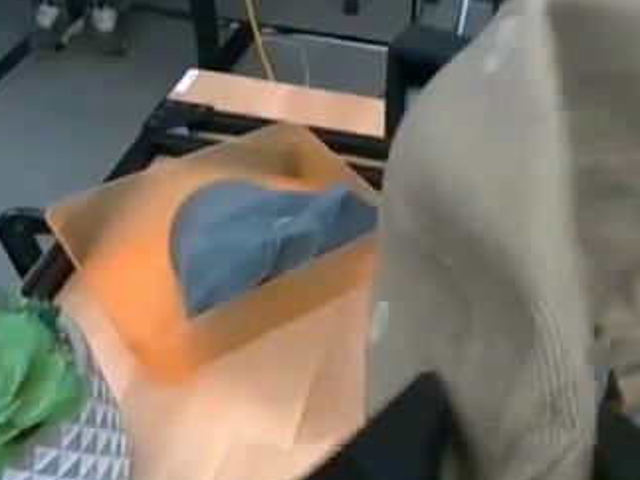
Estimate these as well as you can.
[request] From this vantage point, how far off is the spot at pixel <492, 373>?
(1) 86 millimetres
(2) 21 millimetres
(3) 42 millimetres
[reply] 1
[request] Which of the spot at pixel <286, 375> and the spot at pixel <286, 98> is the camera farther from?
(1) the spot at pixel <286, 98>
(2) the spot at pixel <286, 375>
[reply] 1
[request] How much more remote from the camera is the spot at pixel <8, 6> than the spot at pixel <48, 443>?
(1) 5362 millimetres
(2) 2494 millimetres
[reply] 2
